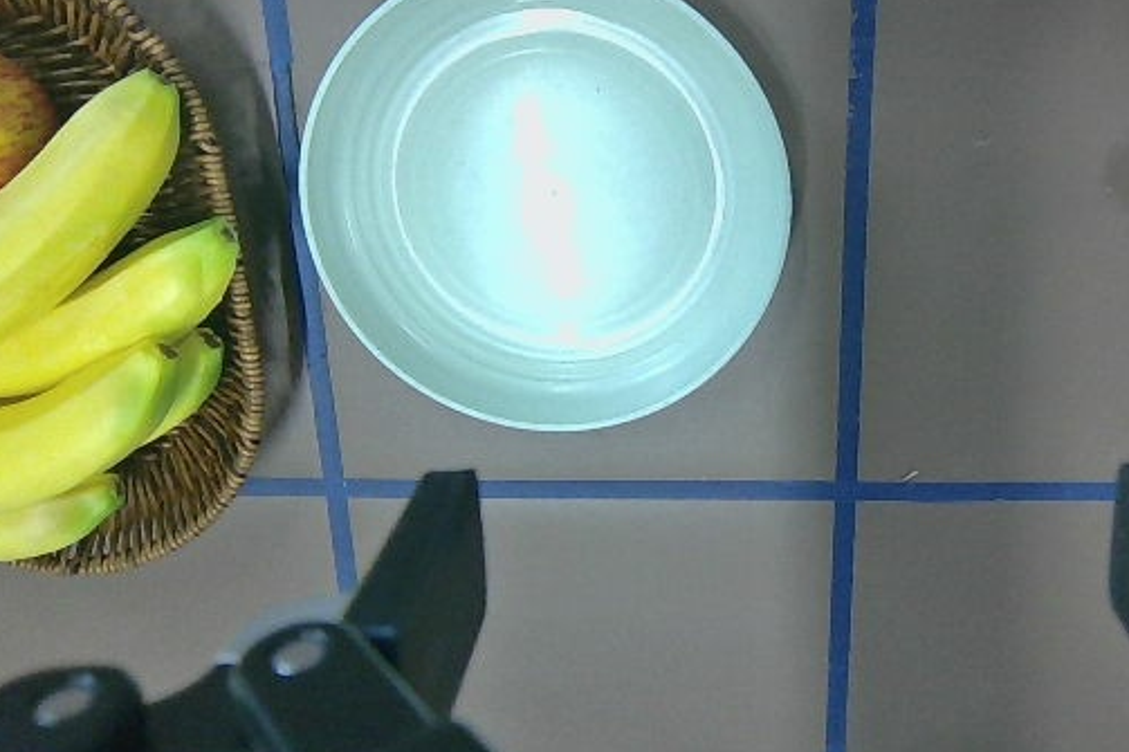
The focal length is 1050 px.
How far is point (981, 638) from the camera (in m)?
0.507
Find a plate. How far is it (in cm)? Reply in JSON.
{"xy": [546, 191], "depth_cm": 43.6}
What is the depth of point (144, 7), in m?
0.425
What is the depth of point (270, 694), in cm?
9.3
